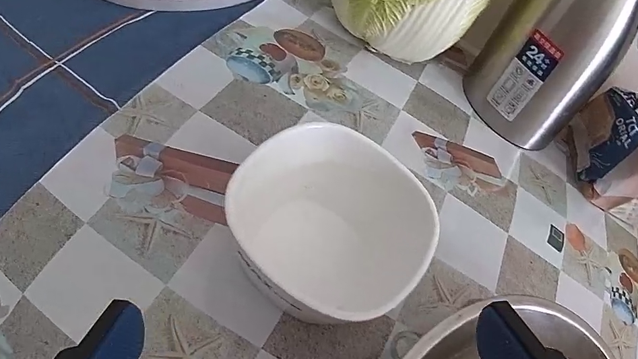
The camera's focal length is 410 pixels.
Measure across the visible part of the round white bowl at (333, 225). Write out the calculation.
True span ≈ 11.0 cm
Edges: (249, 155), (407, 294)
Span in the image = sqrt((407 - 249)^2 + (294 - 155)^2) = 210 px
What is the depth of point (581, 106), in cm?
36.0
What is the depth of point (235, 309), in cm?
23.5
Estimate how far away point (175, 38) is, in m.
0.347
